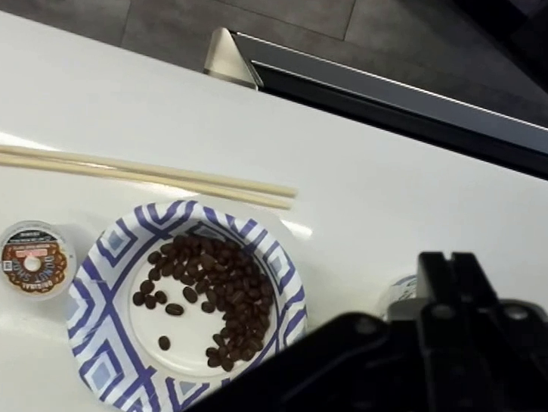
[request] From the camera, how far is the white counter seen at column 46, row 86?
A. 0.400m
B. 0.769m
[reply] A. 0.400m
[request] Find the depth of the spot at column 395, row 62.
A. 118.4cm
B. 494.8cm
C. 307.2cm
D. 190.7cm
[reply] A. 118.4cm
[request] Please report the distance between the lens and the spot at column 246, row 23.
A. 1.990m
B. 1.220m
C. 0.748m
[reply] B. 1.220m
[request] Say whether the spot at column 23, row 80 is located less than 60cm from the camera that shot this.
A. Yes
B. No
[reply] A. Yes
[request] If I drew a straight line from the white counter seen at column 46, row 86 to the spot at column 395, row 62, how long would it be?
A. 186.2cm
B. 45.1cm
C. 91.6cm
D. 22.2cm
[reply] C. 91.6cm
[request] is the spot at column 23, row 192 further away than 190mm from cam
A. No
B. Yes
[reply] B. Yes
